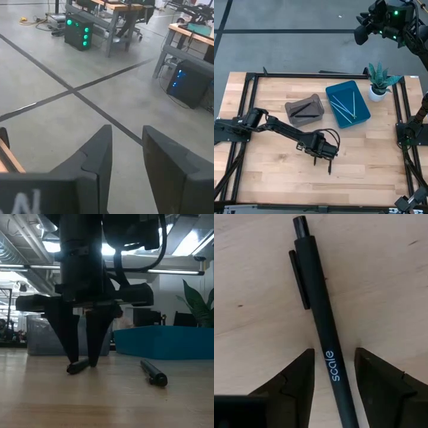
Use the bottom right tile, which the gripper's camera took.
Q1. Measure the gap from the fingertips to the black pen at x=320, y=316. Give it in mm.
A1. Looks like 27 millimetres.

